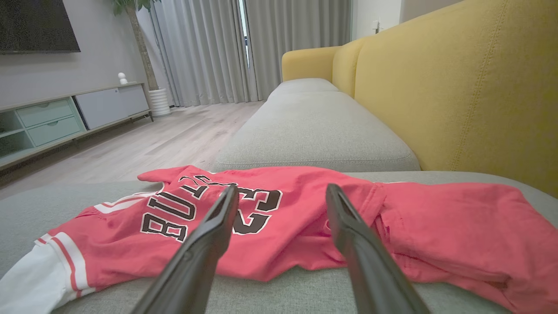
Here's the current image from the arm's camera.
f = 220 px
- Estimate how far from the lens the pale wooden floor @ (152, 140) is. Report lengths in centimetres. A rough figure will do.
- 203 centimetres.
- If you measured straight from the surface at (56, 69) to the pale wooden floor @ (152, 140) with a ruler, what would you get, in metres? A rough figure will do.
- 1.16 metres.
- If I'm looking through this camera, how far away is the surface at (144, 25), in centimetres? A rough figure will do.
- 308 centimetres.
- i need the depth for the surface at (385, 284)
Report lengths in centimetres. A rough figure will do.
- 6 centimetres.
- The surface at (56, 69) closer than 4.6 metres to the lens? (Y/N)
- Y.
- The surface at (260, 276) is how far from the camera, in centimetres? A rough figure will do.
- 18 centimetres.
